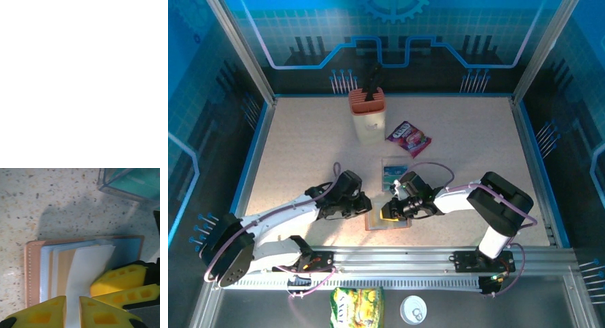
> If we only count the gripper's forward direction, how far is the salmon-brown card holder @ x=32, y=274 from the fingertips? Answer in cm.
around 3.7 cm
> how far left or right do the fingers have to go to be in line with the salmon-brown card holder @ x=32, y=274
Answer in cm.
left by 3.6 cm
